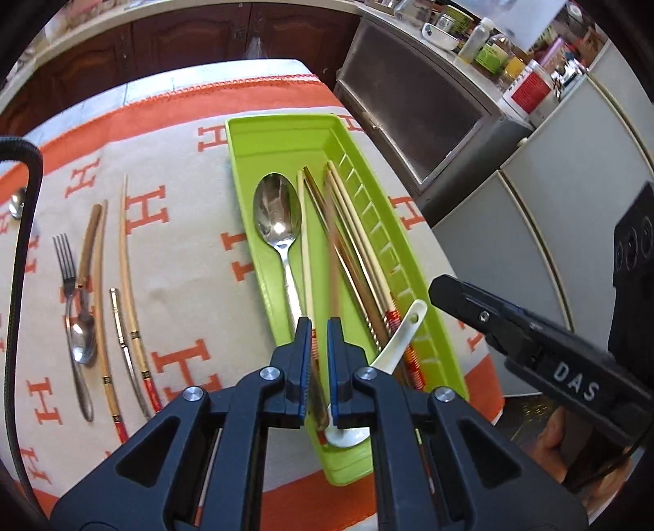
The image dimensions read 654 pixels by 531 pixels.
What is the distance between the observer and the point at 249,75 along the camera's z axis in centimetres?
32.0

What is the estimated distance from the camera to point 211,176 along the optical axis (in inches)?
8.66

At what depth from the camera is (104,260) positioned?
158 millimetres

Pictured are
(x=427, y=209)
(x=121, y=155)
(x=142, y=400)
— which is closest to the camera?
(x=142, y=400)

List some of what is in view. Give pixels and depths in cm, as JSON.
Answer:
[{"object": "green tray", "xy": [245, 135], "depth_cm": 21.6}]

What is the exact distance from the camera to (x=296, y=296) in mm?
188

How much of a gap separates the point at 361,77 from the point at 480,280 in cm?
73.7

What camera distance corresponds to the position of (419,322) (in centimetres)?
16.8

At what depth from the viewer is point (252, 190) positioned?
0.728 feet

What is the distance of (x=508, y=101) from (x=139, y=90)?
2.551 ft

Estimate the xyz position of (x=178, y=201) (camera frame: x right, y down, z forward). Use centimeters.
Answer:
(-13.0, -5.1, 20.0)

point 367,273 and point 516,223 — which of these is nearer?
point 367,273

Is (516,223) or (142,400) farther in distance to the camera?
(516,223)

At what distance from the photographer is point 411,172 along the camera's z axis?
0.635 metres

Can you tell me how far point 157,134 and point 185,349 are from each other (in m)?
0.239

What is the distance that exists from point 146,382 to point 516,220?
25.37 inches

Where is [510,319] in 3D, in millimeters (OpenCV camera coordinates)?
(82, 27, 83)

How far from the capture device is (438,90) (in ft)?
1.567
